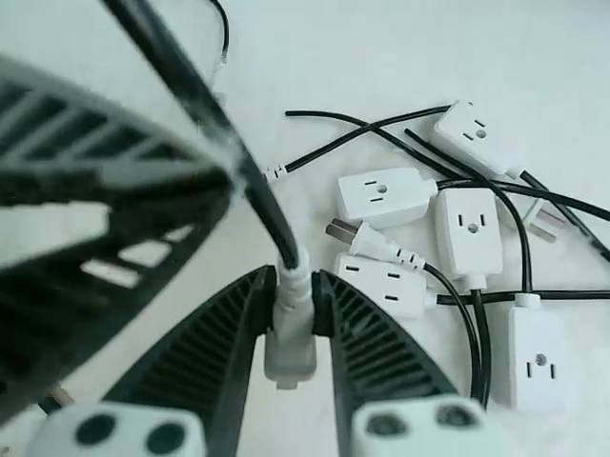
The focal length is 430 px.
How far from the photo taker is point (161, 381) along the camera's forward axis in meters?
0.08

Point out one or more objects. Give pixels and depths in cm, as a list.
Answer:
- white plug (285, 352): 12.4 cm
- bench (401, 48): 30.9 cm

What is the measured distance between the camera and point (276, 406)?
0.727 ft

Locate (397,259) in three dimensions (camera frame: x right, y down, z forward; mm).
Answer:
(45, 16, 227)

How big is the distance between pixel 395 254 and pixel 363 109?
0.11 m

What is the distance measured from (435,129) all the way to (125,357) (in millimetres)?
220

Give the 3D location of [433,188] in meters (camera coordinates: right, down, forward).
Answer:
(0.069, -0.023, 0.248)

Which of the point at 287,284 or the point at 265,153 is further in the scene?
the point at 265,153

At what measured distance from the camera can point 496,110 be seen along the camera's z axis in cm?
28.6

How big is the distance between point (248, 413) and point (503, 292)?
0.15 meters

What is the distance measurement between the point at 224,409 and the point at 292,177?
0.653 ft

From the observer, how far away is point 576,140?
277 millimetres

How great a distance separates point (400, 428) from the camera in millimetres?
73

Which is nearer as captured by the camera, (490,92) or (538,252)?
(538,252)

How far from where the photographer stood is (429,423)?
72 mm

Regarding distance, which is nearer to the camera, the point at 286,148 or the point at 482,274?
the point at 482,274

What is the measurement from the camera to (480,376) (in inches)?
8.45

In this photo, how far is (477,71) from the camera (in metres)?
0.30
